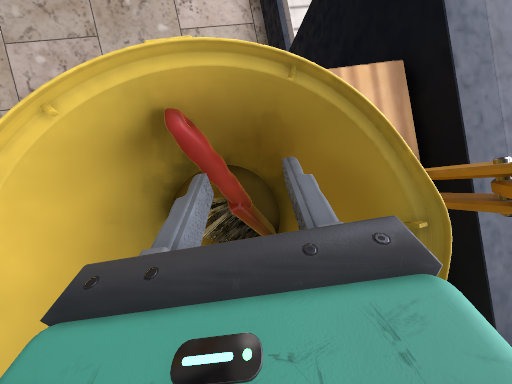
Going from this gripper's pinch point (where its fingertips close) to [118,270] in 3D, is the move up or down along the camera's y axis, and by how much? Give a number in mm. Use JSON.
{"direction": "down", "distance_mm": 38}

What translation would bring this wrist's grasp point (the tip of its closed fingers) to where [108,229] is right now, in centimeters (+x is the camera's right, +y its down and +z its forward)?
(-14.0, 4.9, 4.5)

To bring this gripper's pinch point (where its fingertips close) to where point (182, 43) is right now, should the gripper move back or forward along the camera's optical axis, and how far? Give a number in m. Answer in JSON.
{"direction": "back", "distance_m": 0.046}

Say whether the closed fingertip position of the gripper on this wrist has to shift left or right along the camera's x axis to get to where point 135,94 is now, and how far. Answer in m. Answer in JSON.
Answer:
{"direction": "left", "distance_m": 0.067}

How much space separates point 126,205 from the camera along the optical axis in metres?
0.22

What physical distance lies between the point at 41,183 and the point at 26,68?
5.242 ft

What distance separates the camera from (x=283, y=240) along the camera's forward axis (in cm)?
6.4

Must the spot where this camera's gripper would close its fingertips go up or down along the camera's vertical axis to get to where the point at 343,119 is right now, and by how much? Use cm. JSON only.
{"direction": "up", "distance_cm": 3.8}

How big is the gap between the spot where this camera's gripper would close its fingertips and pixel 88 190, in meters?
0.13

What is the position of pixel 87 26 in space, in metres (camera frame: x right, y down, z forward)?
(-0.947, -0.930, 1.104)

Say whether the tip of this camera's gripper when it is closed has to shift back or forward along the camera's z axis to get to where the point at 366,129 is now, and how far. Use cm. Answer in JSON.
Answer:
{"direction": "back", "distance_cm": 2.0}

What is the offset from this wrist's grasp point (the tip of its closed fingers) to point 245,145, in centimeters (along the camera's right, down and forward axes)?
(-0.6, -4.8, 10.0)

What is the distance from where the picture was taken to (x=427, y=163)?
1.449 feet

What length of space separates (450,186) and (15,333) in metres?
0.62

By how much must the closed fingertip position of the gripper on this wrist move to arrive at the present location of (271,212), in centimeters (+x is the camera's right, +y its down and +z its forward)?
(3.7, 5.1, 22.5)

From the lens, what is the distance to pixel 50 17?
1.08 m

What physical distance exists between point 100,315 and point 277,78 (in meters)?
0.14

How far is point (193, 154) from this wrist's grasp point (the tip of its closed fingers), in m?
0.04

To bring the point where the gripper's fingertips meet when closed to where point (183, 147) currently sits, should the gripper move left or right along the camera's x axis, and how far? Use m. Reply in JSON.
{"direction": "left", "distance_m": 0.047}

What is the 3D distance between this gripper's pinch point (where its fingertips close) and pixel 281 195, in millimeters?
201
